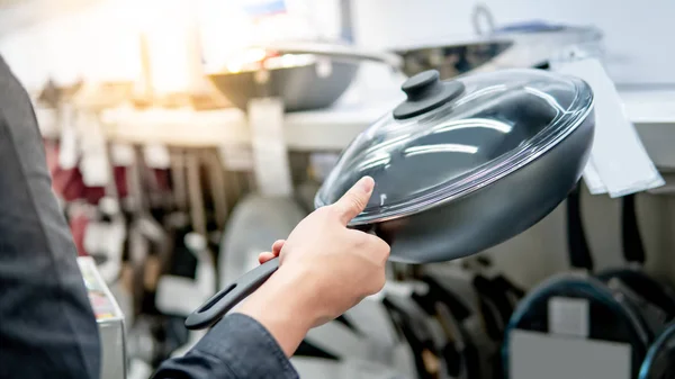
* **further back: the point at column 663, row 51 or the price tag @ column 612, row 136:** point at column 663, row 51
* **the point at column 299, row 87-the black frying pan @ column 479, row 201 closer to camera:** black frying pan @ column 479, row 201
* **the point at column 17, row 110 vs the point at column 653, row 149 closest:** point at column 17, row 110
